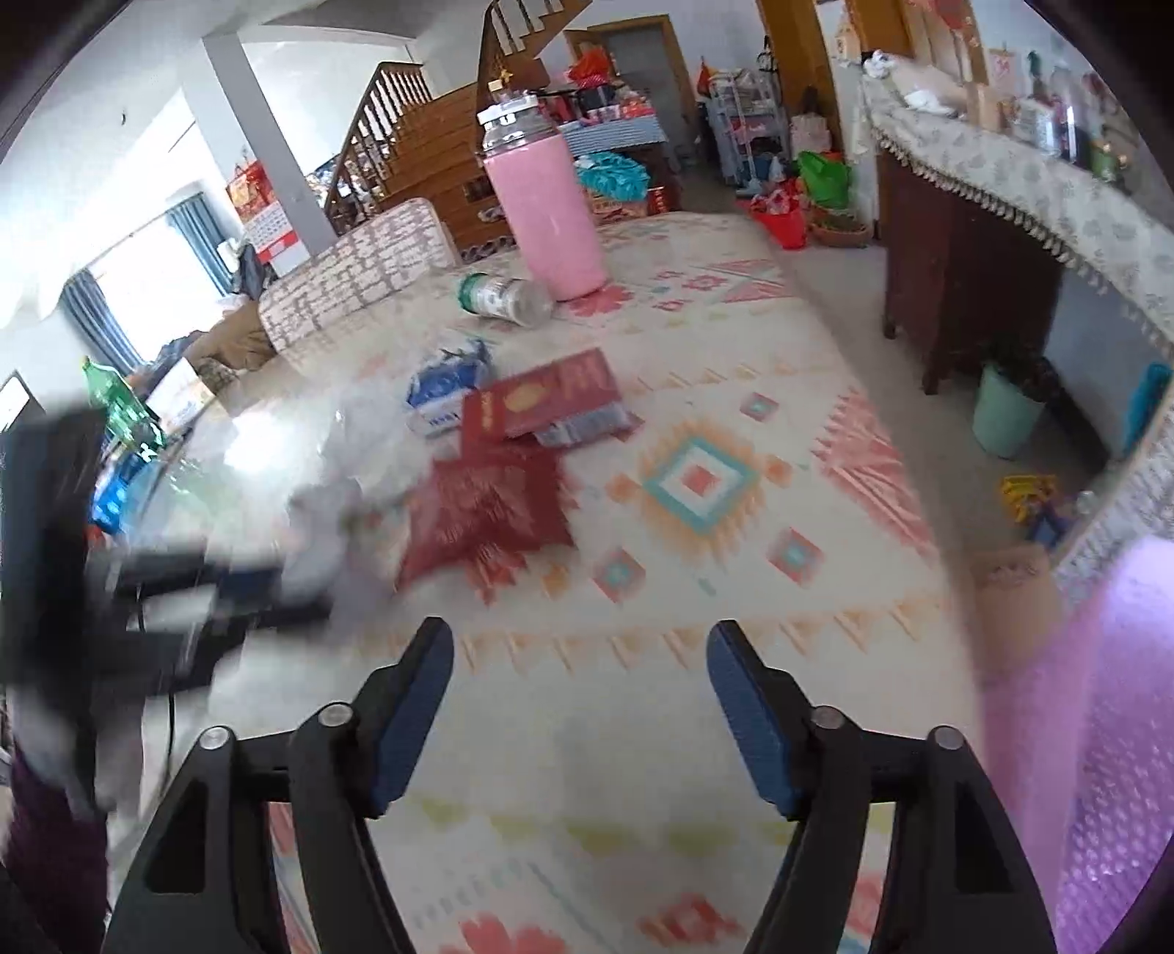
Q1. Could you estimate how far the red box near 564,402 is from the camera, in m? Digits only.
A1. 0.223

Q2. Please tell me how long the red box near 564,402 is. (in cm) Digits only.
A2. 8.4

